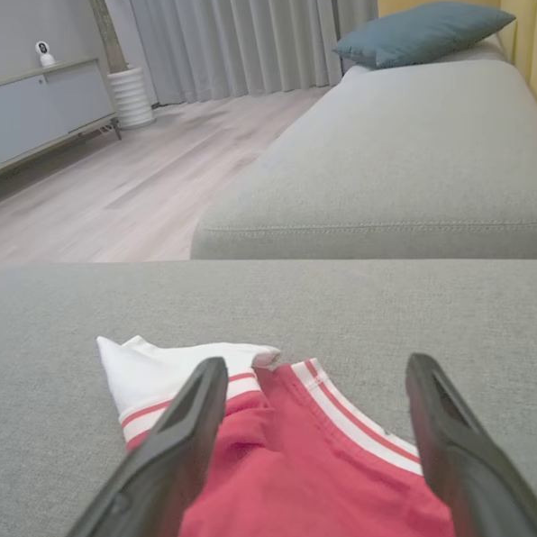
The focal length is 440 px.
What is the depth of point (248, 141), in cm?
239.3
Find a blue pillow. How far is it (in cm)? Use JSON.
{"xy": [431, 31], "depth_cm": 139.3}
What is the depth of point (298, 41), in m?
3.31
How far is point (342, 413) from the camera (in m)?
0.25
